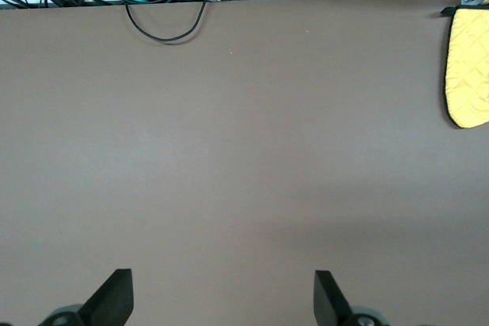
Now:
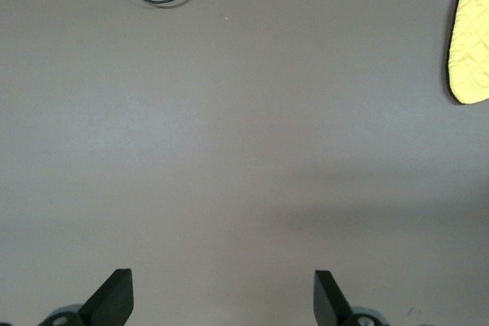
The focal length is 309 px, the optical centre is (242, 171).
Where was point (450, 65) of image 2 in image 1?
[447, 91]
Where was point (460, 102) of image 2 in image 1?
[460, 127]
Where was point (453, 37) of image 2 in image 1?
[448, 65]
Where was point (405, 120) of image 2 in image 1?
[407, 145]
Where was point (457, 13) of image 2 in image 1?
[450, 44]
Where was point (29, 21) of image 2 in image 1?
[44, 61]
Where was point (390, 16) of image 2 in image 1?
[386, 47]
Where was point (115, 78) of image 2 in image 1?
[125, 111]
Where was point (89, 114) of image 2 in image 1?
[99, 146]
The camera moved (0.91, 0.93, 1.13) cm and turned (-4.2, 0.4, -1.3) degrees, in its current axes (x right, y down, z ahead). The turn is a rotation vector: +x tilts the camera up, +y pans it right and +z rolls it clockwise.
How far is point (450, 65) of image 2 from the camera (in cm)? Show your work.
In image 1: (447, 91)
Lens distortion: small
Corrected for the turn = (447, 91) rotated by (4.2, -0.4, 1.3) degrees = (450, 72)
Parallax in y = 72 - 65 = 7 px, too small to triangulate
Depth by eye: about 56.6 cm
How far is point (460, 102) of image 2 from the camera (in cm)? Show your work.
In image 1: (460, 127)
Lens distortion: small
Corrected for the turn = (460, 127) rotated by (4.2, -0.4, 1.3) degrees = (461, 109)
Parallax in y = 109 - 102 = 7 px, too small to triangulate
Depth by eye: about 58.4 cm
